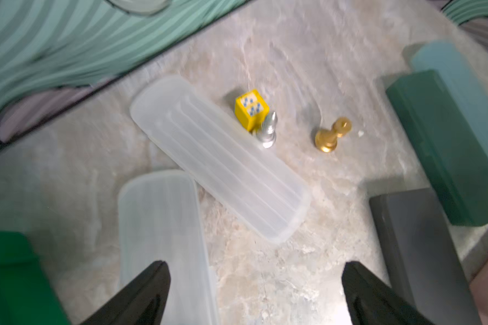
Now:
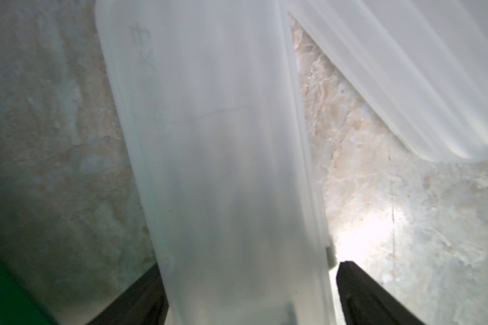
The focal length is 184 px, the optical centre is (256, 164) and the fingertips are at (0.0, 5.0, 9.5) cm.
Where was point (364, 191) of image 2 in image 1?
[244, 261]
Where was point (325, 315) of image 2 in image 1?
out of view
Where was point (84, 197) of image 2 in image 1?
[90, 281]
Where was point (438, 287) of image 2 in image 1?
[296, 318]
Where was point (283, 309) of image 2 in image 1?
out of view
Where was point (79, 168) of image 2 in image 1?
[92, 264]
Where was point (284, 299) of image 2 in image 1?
out of view
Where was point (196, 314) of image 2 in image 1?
out of view
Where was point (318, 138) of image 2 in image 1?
[218, 236]
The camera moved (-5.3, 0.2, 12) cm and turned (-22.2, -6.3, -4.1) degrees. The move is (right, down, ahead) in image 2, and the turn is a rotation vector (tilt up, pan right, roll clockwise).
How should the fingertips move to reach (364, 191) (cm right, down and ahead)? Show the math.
Match in image 1: (244, 261)
Lens distortion: small
With the camera's turn undone = (244, 261) rotated by (22.2, 6.3, 4.1) degrees = (261, 182)
Parallax in x = 261 - 364 = -103 px
Pixels from centre = 261 - 256 = 5 px
Depth = (focal length × move right - pixels from centre × move ahead) / parallax = (184 × (-5.3) - 5 × 12) / (-103) = (-975.2 - 60) / (-103) = -1035.2 / (-103) = 10.1 cm
Right of the camera = (x - centre x) × depth / focal length = (364 - 256) × 10.1 / 184 = 5.9 cm
Down from the camera = (y - centre y) × depth / focal length = (191 - 164) × 10.1 / 184 = 1.5 cm
Offset = (right, down, depth) - fingertips = (5.9, 1.5, 10.1) - (0.0, 5.0, 9.5) = (5.9, -3.5, 0.6) cm
Between the fingers? no
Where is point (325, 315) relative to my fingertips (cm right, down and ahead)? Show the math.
Match in image 1: out of view, so can't triangulate
Estimated depth ≈ 10.2 cm
Right of the camera ≈ 3.8 cm
Down from the camera ≈ 7.8 cm
Offset = (right, down, depth) - fingertips = (3.8, 7.8, 10.2) - (0.0, 5.0, 9.5) = (3.8, 2.8, 0.7) cm
Between the fingers? no
